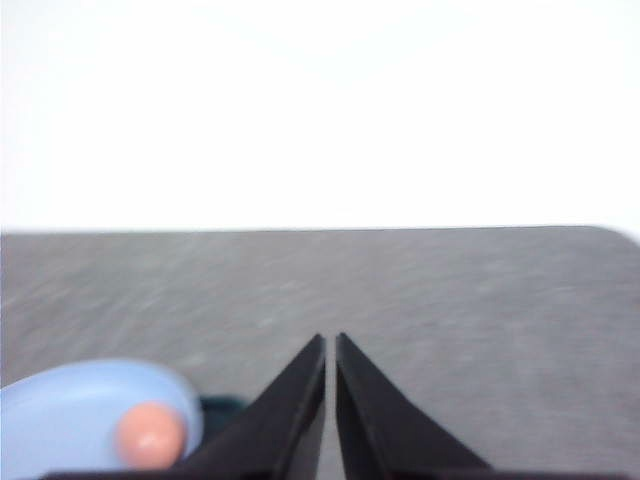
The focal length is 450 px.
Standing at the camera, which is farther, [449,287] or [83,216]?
[83,216]

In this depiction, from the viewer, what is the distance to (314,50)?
654mm

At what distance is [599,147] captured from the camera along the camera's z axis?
0.728m

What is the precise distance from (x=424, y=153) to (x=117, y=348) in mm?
512

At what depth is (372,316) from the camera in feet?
1.740

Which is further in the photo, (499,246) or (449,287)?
(499,246)

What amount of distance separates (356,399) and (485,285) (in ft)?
1.812

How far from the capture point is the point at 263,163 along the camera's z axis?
71.8 centimetres

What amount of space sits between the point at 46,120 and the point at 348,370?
29.47 inches

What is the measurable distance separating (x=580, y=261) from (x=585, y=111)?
0.235 m

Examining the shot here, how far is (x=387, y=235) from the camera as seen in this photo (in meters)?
0.745

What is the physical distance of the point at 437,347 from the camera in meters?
0.479

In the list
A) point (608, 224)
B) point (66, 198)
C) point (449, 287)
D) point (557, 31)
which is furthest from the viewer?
point (608, 224)

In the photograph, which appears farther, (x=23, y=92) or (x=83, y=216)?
(x=83, y=216)

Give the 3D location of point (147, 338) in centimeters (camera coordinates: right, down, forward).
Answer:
(-19.6, 10.8, 49.2)

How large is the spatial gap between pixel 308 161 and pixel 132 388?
43.4cm

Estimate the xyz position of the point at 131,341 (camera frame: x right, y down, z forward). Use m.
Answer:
(-0.211, 0.110, 0.487)

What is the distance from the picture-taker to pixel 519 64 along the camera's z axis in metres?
0.672

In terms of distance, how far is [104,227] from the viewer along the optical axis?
0.750 meters

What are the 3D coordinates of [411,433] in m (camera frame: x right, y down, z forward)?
(0.014, 0.032, 0.075)

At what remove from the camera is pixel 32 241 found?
718mm

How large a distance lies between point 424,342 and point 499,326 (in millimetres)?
96

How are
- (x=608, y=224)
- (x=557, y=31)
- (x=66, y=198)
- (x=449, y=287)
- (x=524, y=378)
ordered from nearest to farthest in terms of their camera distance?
(x=524, y=378), (x=449, y=287), (x=557, y=31), (x=66, y=198), (x=608, y=224)
